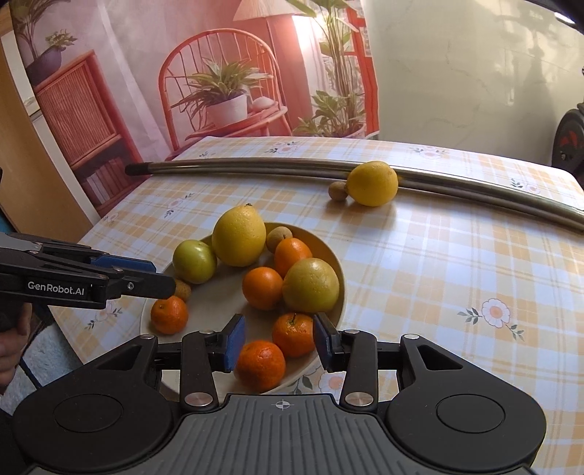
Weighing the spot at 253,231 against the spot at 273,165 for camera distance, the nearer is the spot at 253,231.
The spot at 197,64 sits 65.1 cm from the camera.
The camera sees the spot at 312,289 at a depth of 20.5 cm.
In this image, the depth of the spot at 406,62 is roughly 95.6 cm.
